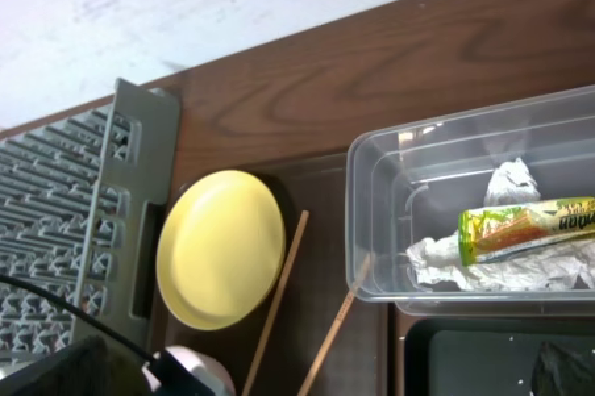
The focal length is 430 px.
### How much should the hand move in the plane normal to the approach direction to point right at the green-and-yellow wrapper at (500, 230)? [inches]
Right by 5.7 inches and down by 3.1 inches.

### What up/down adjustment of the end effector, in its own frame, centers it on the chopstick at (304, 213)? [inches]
Down by 4.7 inches.

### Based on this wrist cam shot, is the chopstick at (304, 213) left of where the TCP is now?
Yes.

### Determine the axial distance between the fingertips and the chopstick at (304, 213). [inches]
14.0 inches.

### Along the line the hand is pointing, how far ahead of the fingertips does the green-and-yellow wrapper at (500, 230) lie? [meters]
0.233 meters.

